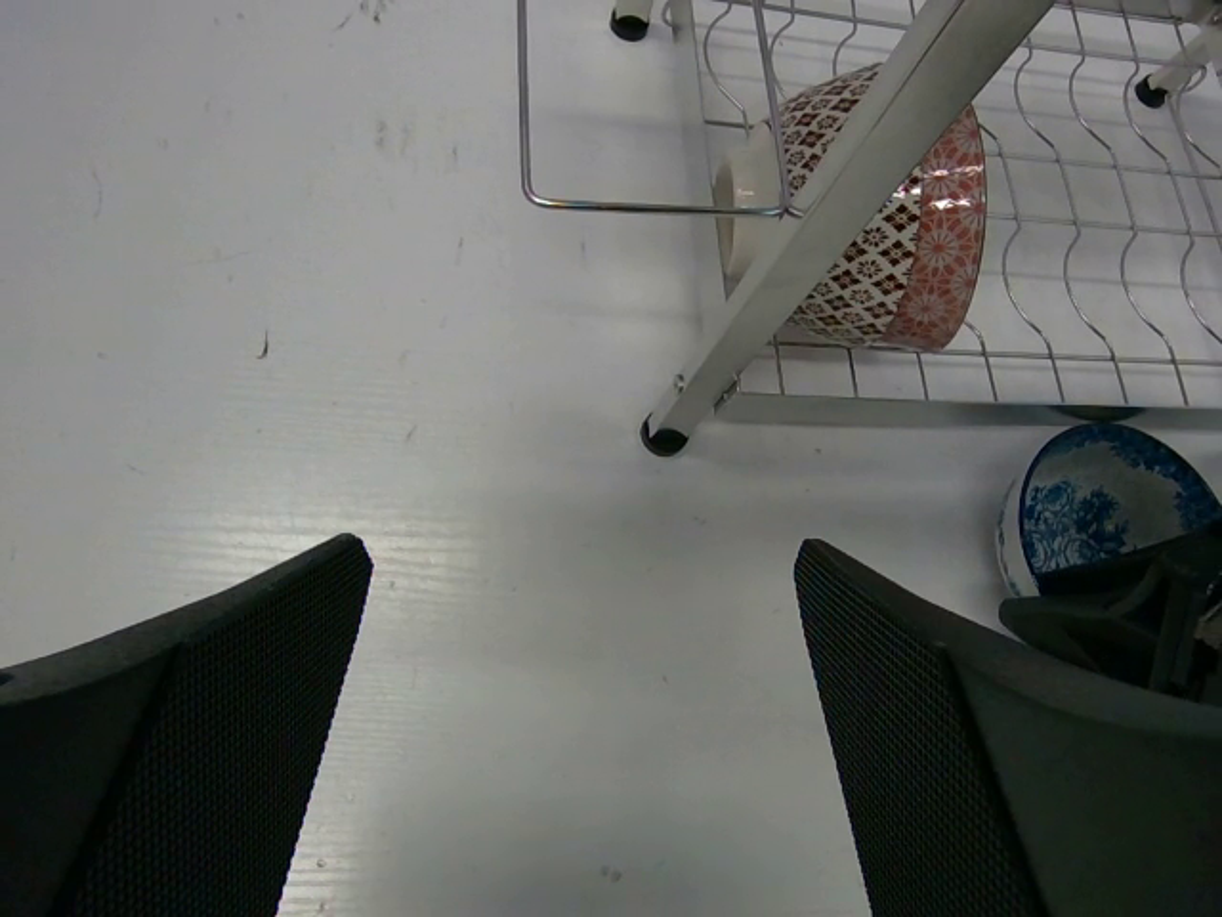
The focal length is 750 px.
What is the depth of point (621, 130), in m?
0.422
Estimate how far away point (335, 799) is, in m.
0.302
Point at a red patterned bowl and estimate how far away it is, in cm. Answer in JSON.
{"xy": [902, 285], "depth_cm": 27.8}
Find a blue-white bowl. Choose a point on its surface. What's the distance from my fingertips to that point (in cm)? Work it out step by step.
Where the fingertips would meet: pixel (578, 552), depth ≈ 14.9 cm
Blue-white bowl: pixel (1104, 491), depth ≈ 38.4 cm
Ahead = object depth - fingertip depth = 38.4 - 14.9 = 23.5 cm
Right of the fingertips ≈ 26.4 cm
Down from the fingertips ≈ -0.3 cm
Distance = √(ahead² + right² + down²) = √(23.5² + 26.4² + (-0.3)²) = 35.3 cm
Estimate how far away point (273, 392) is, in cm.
34.4
